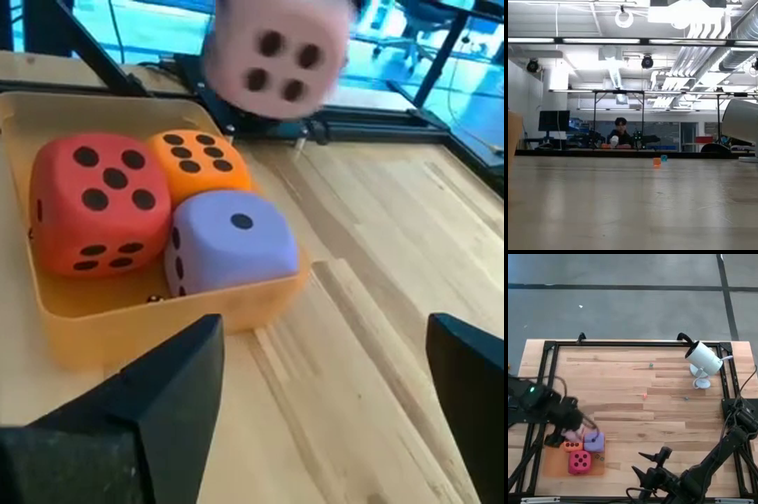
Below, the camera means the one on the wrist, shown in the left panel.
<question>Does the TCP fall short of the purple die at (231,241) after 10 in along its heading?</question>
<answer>No.</answer>
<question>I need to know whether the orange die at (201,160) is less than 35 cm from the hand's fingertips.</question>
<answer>Yes.</answer>
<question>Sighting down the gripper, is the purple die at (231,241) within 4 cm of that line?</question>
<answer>No.</answer>
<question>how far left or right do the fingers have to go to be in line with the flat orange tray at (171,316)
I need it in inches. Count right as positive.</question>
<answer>-3.5</answer>
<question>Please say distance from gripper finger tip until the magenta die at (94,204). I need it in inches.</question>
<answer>9.3</answer>
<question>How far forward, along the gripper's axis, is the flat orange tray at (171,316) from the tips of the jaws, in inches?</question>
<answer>6.2</answer>
